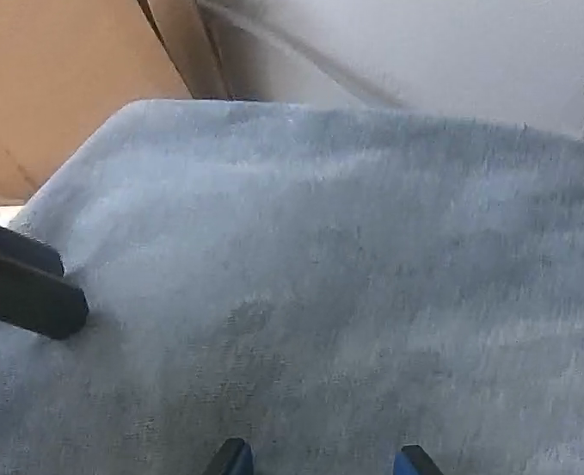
point 189,14 compared to point 23,299, nearer: point 23,299
point 117,76 camera depth: 35.1cm
depth at point 532,71: 30.3cm
